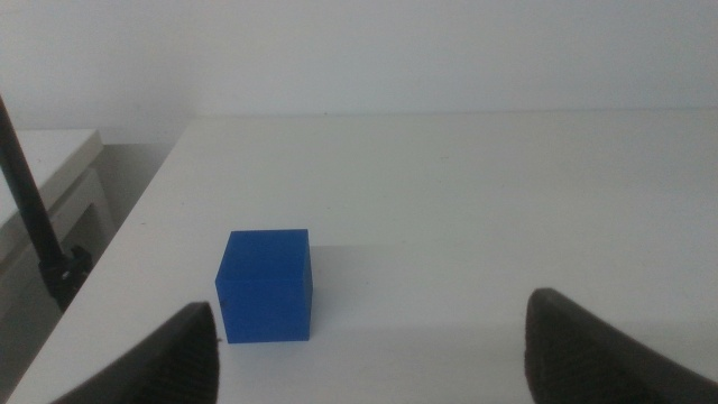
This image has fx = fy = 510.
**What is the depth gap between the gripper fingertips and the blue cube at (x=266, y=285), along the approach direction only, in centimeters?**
Approx. 16.0 centimeters.

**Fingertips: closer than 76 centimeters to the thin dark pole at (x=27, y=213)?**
yes

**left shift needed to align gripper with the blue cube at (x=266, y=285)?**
yes

